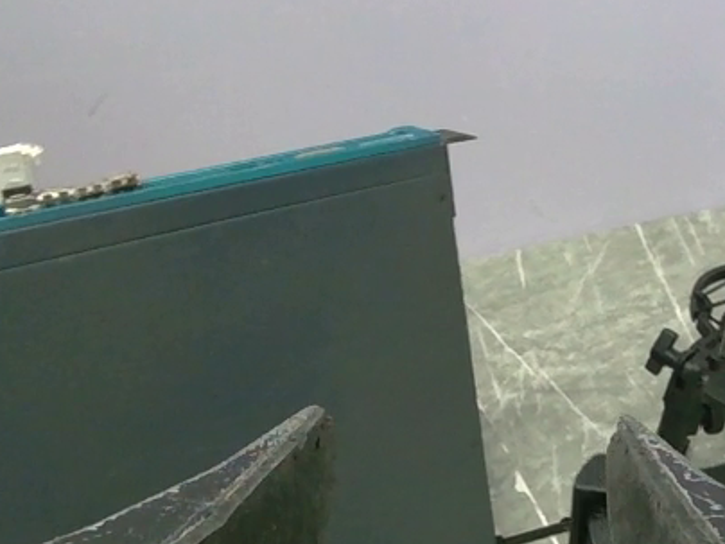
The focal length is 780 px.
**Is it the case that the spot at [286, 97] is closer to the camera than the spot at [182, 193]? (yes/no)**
No.

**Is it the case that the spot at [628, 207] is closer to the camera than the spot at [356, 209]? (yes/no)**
No.

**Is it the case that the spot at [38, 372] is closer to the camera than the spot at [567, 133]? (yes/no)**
Yes.

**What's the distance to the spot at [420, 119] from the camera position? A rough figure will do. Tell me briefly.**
About 719 mm from the camera.

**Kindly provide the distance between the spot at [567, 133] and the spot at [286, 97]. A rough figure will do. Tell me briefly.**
Approximately 280 mm.

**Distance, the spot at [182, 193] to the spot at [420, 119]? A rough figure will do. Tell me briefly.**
It comes to 380 mm.

